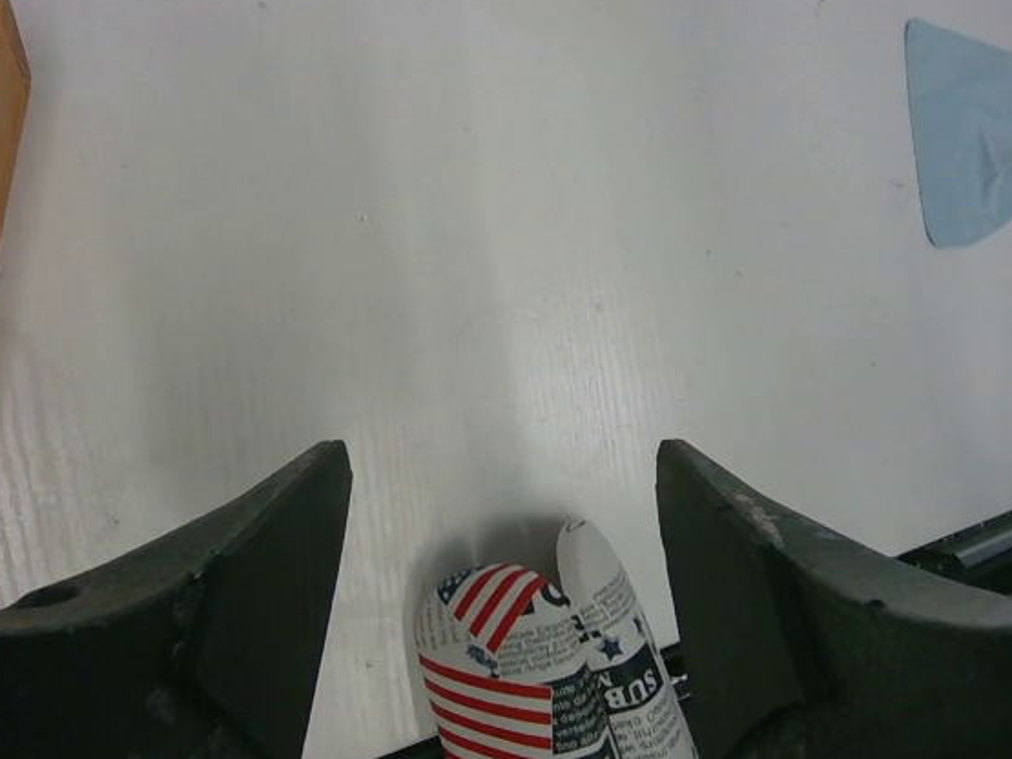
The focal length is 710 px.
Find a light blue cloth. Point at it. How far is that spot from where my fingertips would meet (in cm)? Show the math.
Where the fingertips would meet: at (499, 457), depth ≈ 14.9 cm
Light blue cloth: at (976, 143), depth ≈ 44.8 cm
Ahead = object depth - fingertip depth = 44.8 - 14.9 = 29.9 cm
Right of the fingertips ≈ 29.9 cm
Down from the fingertips ≈ -16.1 cm
Straight-line distance = sqrt(ahead^2 + right^2 + down^2) = sqrt(29.9^2 + 29.9^2 + (-16.1)^2) = 45.2 cm
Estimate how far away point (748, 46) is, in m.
0.36
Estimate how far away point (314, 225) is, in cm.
25.0
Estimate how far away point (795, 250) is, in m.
0.36
